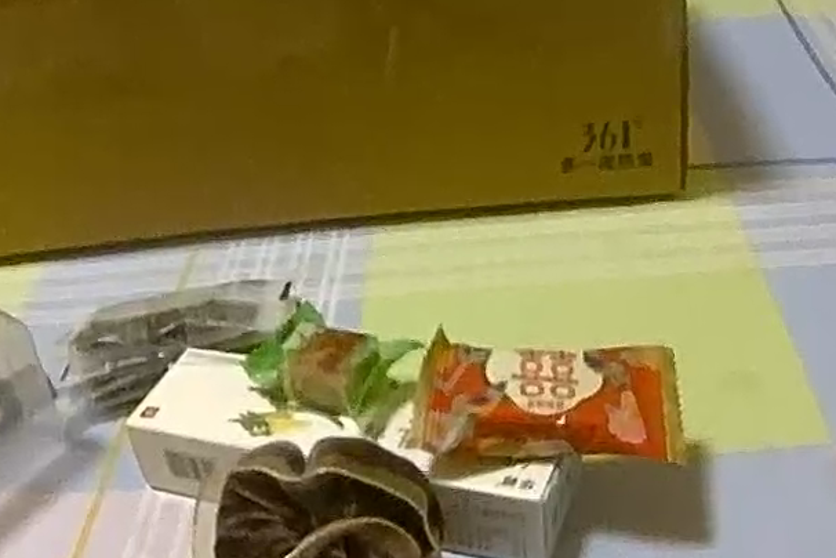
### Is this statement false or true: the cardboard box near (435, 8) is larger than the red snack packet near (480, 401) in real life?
True.

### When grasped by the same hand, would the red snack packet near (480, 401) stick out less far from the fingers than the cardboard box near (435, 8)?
Yes.

